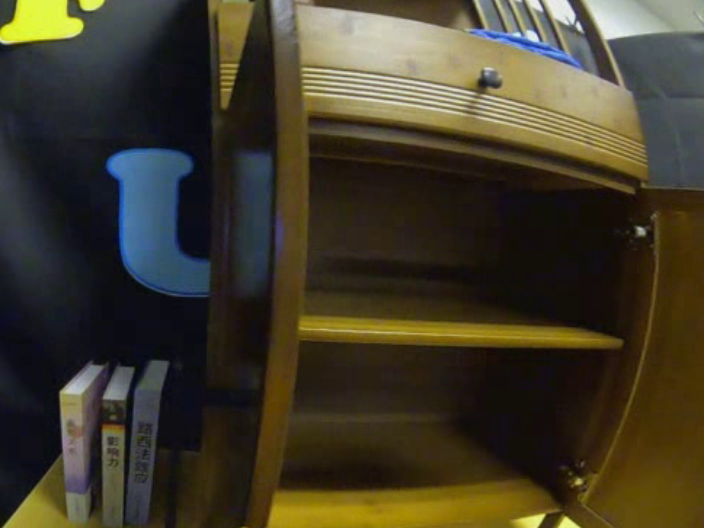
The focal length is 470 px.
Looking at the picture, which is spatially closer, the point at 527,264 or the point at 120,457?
the point at 120,457

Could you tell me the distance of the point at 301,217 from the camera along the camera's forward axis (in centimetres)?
16.7

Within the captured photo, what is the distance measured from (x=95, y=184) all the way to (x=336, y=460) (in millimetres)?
732

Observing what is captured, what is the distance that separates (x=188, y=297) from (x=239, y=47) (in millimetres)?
593

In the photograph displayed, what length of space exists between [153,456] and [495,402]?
0.693 metres

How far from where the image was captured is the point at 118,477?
541 mm

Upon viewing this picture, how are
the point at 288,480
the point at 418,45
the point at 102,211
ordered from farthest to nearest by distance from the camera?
1. the point at 102,211
2. the point at 288,480
3. the point at 418,45

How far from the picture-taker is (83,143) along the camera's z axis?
771 millimetres

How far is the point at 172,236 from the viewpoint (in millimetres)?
846

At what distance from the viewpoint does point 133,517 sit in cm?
56.2

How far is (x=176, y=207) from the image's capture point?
0.845m

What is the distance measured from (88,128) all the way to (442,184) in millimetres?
691

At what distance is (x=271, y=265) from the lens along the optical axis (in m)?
0.169

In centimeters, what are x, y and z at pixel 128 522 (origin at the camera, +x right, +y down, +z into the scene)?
(-30.8, 46.4, 56.0)

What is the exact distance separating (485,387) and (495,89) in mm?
701

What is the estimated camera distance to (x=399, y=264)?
85.6 cm

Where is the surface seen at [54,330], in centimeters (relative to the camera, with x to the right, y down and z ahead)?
(-57.9, 14.7, 76.9)

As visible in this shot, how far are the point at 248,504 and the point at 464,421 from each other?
2.917ft

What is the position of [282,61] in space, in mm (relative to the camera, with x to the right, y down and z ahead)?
(-18, -87, 163)

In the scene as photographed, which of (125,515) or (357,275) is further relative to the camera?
(357,275)

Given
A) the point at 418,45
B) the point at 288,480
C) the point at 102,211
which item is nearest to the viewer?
the point at 418,45

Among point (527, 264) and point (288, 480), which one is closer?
point (288, 480)

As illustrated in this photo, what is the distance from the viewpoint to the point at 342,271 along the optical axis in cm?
82.5
